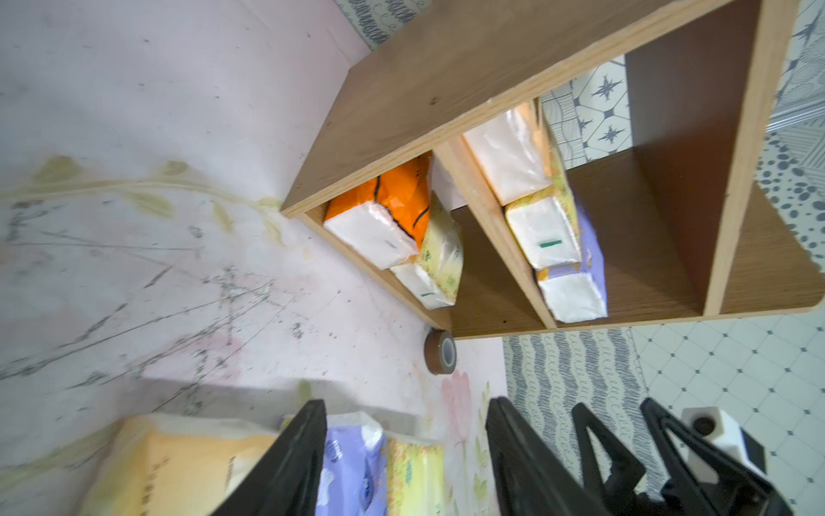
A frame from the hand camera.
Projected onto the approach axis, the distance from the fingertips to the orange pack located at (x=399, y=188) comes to 20.8cm.
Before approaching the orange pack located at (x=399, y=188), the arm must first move 0.7cm left and 1.3cm up.
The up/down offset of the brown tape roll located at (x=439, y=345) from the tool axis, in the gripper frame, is 21.2cm down.
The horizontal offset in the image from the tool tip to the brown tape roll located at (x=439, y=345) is 4.6cm right.
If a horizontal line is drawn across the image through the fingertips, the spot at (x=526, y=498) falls below it.
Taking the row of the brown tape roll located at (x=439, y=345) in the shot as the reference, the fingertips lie below it.
